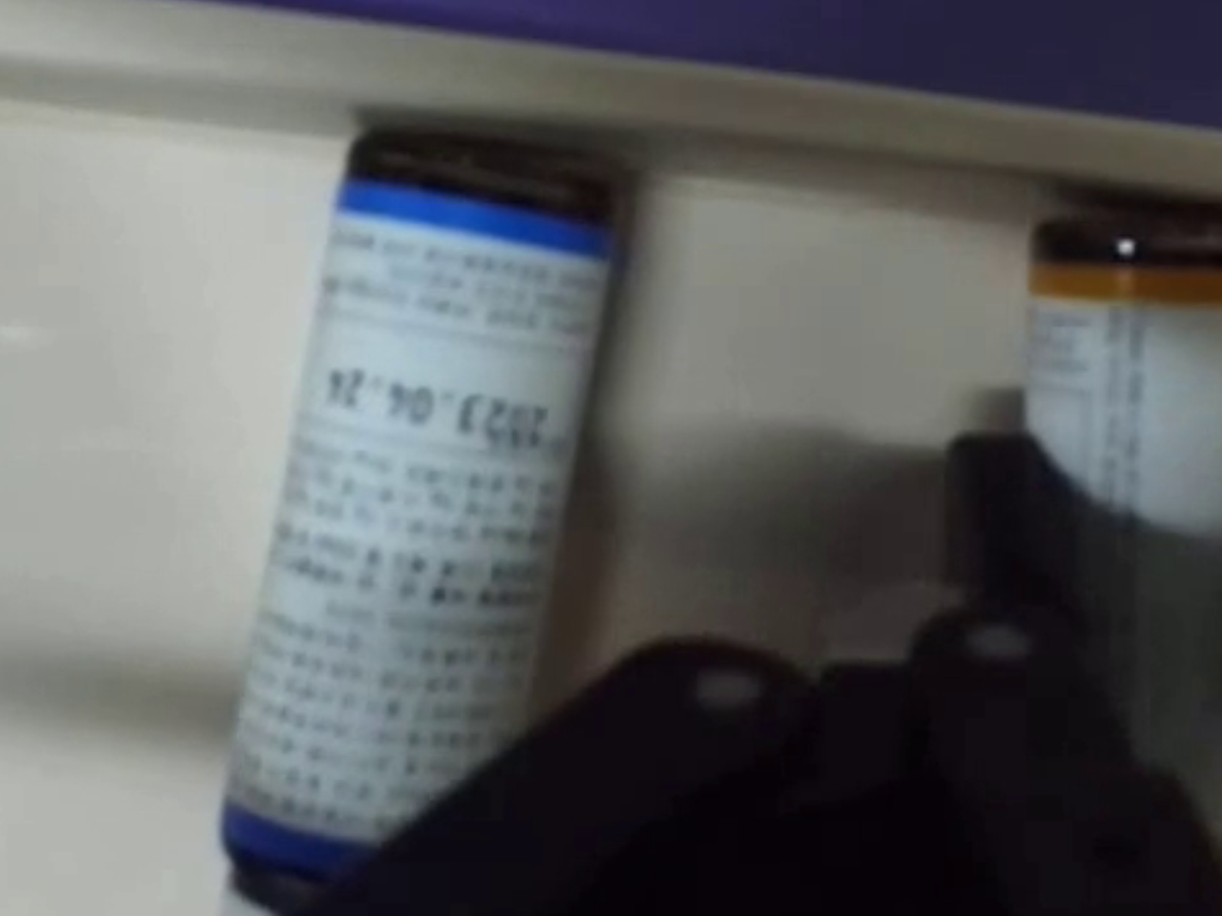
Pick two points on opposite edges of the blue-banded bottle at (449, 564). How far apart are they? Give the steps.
Physical span: about 2.4 cm
Edges: (272, 531), (555, 585)
Span in pixels = sqrt((555 - 272)^2 + (585 - 531)^2) = 288 px
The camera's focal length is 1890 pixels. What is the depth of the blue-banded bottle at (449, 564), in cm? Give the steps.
Distance from the camera = focal length * physical span / span in pixels = 1890 * 2.4 / 288 = 15.8 cm
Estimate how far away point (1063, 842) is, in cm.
9.8
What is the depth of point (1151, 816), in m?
0.10
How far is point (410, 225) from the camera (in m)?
0.15
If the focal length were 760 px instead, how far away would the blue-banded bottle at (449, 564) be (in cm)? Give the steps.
Distance from the camera = focal length * physical span / span in pixels = 760 * 2.4 / 288 = 6.3 cm
